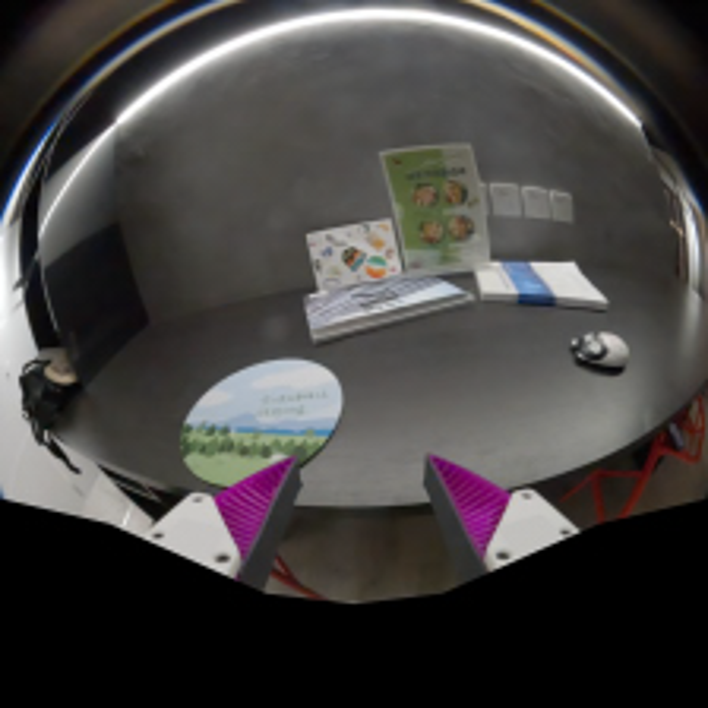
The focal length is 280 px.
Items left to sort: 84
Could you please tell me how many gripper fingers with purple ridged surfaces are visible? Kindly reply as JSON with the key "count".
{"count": 2}
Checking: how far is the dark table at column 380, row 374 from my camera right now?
It's 35.0 centimetres away.
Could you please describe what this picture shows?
A wide-angle view from above a gripper shows a dark table holding an oval mat with a landscape design, some printed items and a computer mouse, in front of a grey wall.
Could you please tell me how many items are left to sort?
84 items
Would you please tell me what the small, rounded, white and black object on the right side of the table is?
It is a computer mouse.
